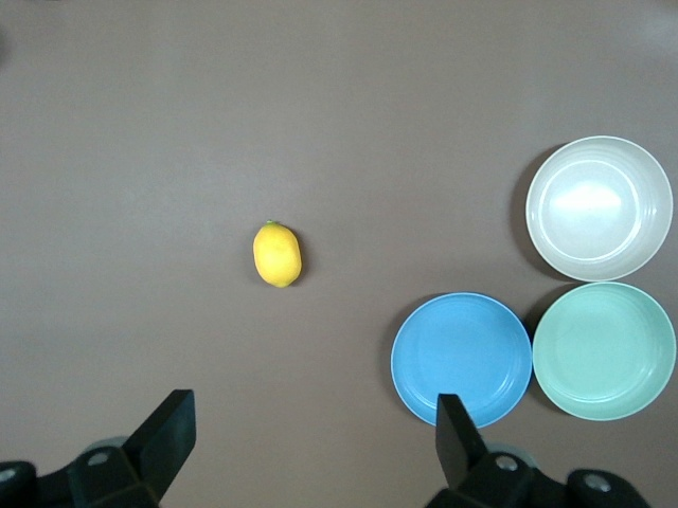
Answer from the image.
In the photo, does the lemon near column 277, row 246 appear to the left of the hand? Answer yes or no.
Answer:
yes
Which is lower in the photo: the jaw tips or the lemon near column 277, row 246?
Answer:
the jaw tips
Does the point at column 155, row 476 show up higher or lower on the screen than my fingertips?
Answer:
lower
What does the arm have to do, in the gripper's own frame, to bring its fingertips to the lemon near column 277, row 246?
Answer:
left: 2.9 inches, up: 1.8 inches, forward: 14.7 inches
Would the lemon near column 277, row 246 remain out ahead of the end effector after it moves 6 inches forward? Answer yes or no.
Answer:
yes
